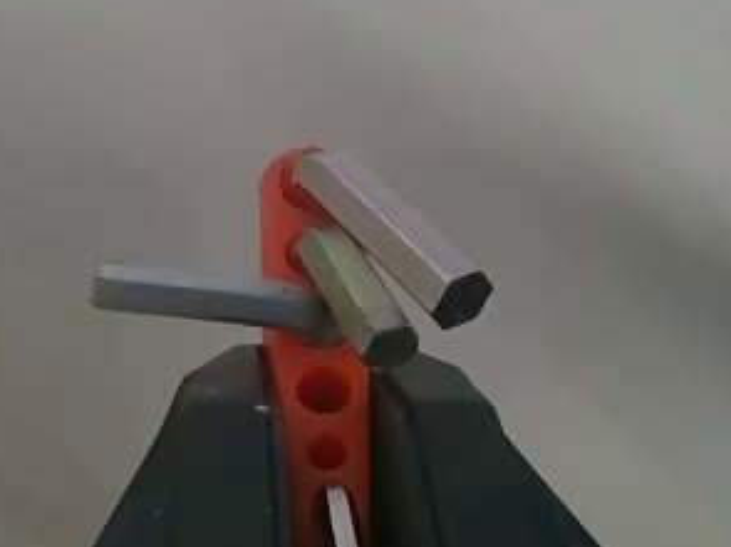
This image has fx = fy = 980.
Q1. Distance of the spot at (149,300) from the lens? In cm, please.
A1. 7.8 cm

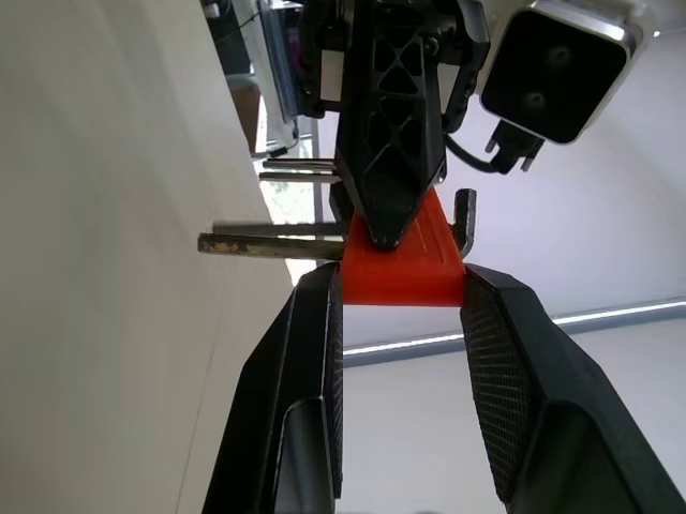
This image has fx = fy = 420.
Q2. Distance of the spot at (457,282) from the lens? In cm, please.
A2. 9.4 cm

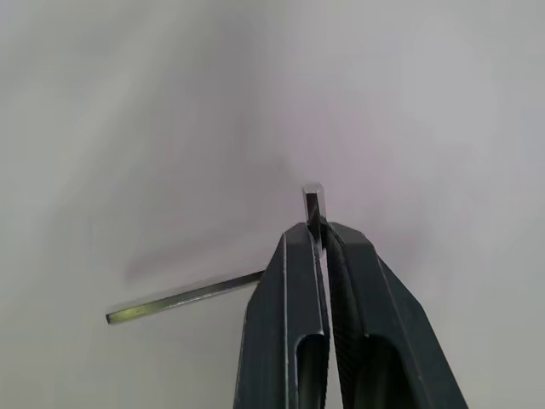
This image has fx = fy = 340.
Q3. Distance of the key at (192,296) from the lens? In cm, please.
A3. 11.0 cm

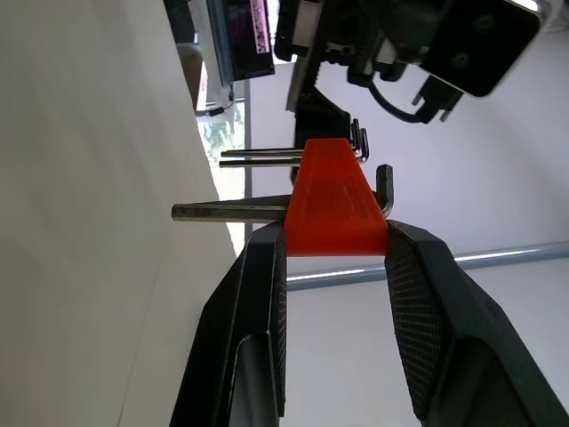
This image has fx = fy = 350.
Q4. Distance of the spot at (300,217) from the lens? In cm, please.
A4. 9.9 cm

